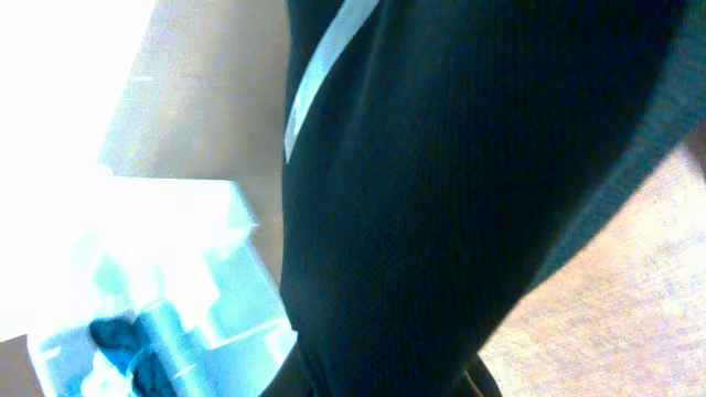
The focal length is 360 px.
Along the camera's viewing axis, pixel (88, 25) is 44.5 centimeters out.
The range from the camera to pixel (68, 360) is 48.3 centimeters.
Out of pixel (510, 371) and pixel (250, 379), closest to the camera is pixel (510, 371).
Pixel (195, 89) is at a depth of 40.1 centimeters.
